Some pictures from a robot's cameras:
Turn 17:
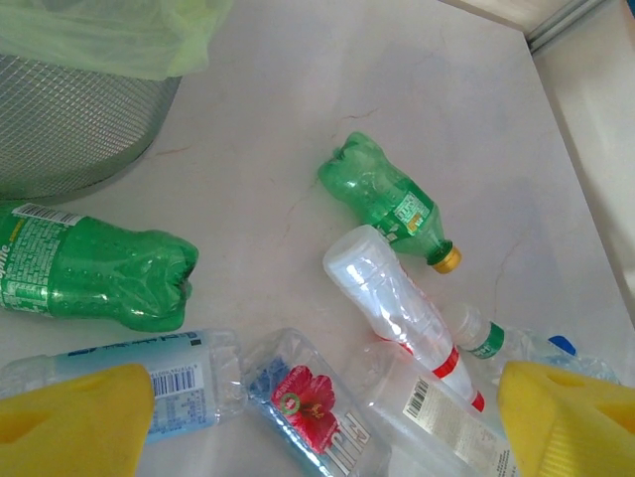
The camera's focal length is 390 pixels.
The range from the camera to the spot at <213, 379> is 23 cm.
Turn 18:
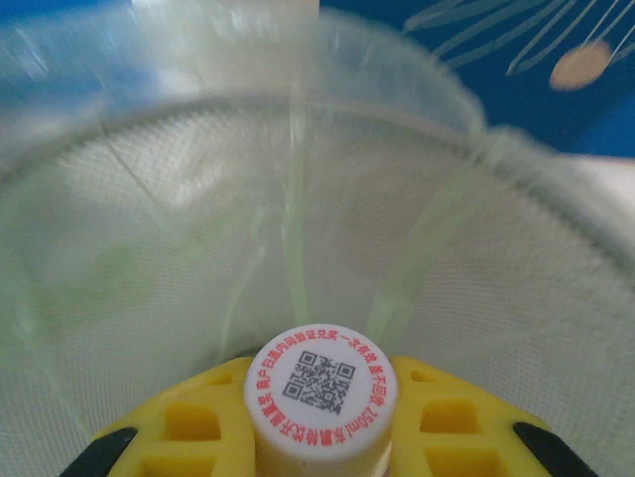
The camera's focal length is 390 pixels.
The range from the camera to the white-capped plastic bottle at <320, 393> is 7 cm.
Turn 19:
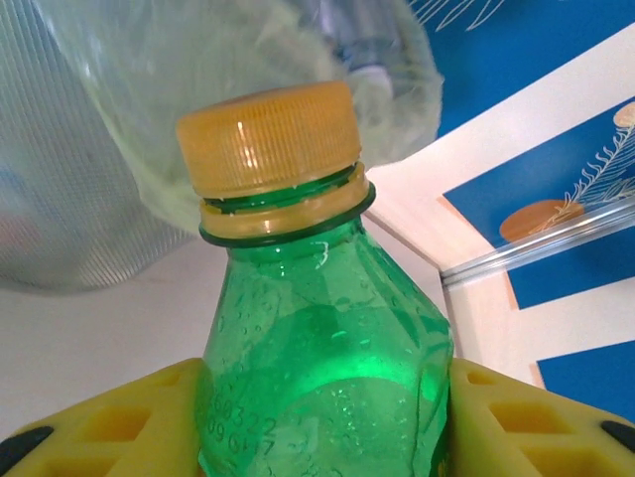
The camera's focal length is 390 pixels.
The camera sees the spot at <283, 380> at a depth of 7 cm.
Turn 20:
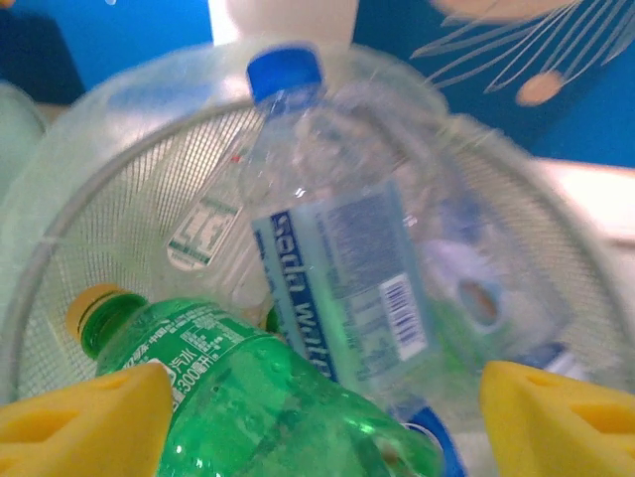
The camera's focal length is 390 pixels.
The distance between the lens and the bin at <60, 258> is 17 cm.
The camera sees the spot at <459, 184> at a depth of 23 cm.
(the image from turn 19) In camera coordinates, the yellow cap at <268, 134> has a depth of 7 cm.
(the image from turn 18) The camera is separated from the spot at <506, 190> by 13 cm.
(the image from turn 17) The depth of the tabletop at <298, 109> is 39 cm.
